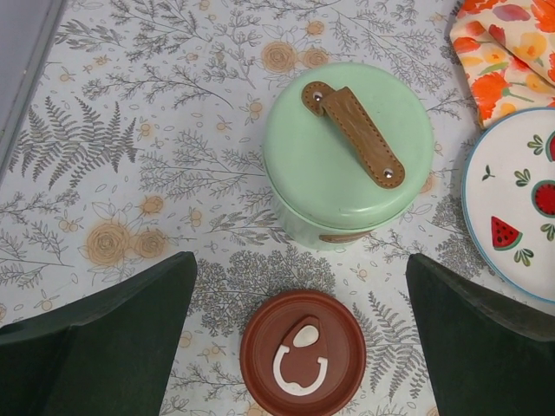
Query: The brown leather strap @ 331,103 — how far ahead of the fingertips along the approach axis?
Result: around 0.100 meters
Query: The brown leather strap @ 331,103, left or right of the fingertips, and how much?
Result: right 0.016 meters
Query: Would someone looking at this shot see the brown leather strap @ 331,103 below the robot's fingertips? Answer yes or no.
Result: no
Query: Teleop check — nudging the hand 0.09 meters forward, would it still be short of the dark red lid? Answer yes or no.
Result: no
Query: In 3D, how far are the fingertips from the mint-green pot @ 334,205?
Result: around 0.073 meters
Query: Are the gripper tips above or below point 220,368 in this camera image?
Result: above
